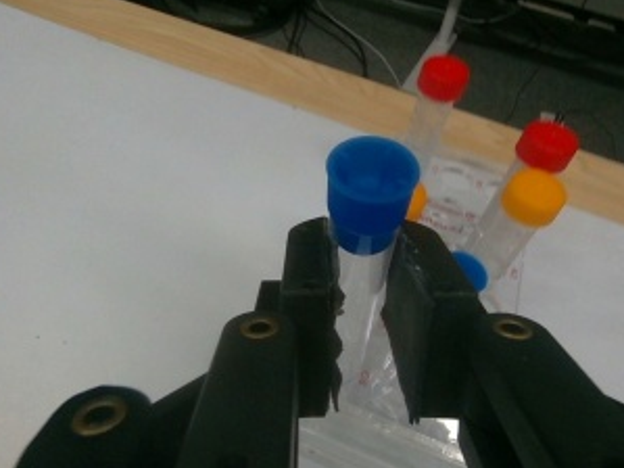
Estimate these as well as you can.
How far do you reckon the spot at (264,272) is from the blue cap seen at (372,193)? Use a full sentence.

The segment joining the spot at (264,272) and the blue cap seen at (372,193) has a length of 214 millimeters.

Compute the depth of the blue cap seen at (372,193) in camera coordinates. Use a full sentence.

The distance between the camera and the blue cap seen at (372,193) comes out to 69 millimeters.

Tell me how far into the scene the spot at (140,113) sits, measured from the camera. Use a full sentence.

In camera coordinates, the spot at (140,113) has a depth of 358 millimeters.

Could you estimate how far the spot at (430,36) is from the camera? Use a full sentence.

The distance from the camera to the spot at (430,36) is 1677 millimeters.

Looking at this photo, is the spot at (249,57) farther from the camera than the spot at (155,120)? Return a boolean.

True

